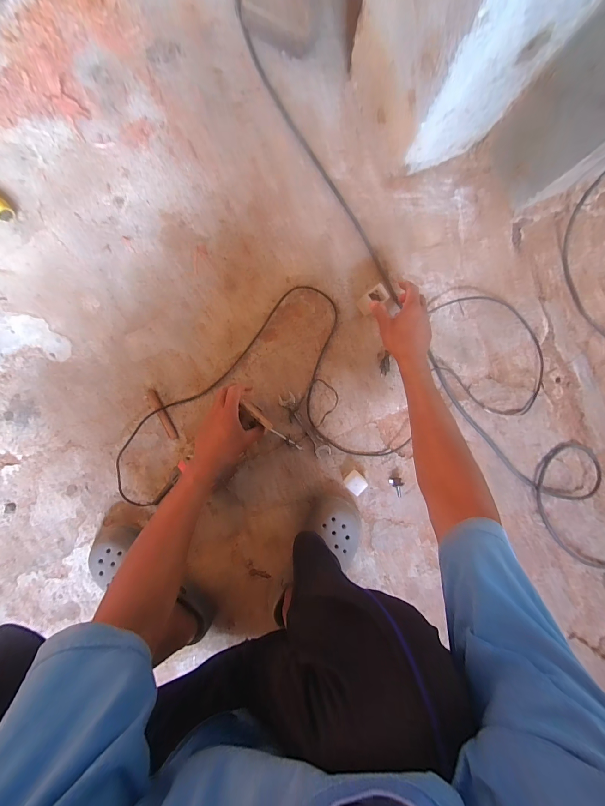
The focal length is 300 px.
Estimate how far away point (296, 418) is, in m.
0.611
